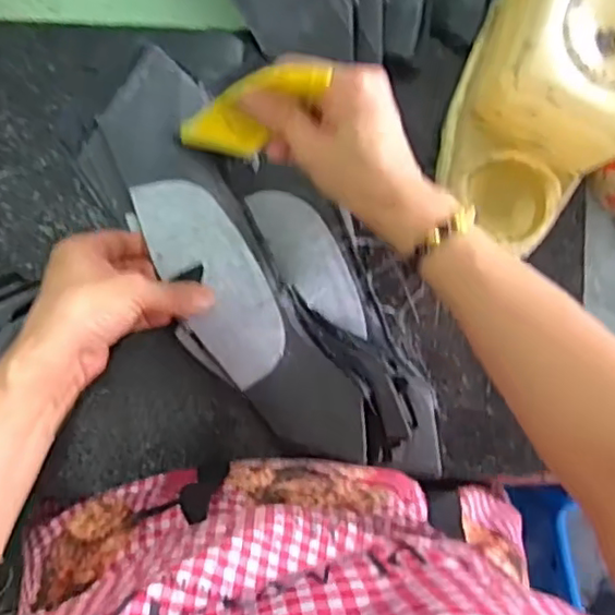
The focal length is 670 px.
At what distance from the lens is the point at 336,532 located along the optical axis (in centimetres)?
32.2

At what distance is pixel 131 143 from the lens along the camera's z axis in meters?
0.457

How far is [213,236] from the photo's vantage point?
42.8 cm

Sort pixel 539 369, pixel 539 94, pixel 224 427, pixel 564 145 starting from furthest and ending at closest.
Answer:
pixel 224 427
pixel 564 145
pixel 539 94
pixel 539 369

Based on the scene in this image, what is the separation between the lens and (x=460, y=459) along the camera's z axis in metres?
0.515

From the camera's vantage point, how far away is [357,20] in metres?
0.468

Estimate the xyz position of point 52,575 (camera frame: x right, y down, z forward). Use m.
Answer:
(-0.157, 0.165, 0.415)

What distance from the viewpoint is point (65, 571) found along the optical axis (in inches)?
16.15

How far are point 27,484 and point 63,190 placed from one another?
218 millimetres

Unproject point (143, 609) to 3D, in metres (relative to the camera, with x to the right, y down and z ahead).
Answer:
(-0.058, 0.107, 0.240)

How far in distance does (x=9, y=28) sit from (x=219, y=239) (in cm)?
22.3

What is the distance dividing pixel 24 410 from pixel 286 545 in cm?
14.9

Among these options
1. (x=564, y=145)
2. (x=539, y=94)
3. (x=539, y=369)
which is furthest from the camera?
(x=564, y=145)

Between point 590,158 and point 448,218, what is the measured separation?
0.157 m

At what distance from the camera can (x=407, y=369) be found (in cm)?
49.2

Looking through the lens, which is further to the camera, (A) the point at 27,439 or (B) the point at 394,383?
(B) the point at 394,383

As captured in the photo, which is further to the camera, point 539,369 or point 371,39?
point 371,39

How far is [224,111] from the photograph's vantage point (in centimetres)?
41.9

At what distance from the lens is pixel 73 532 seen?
1.425ft

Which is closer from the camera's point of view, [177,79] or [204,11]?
[177,79]

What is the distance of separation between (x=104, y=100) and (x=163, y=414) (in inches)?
8.80

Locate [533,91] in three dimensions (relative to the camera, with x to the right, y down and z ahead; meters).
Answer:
(0.137, -0.131, 0.406)

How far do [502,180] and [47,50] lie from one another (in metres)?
0.338
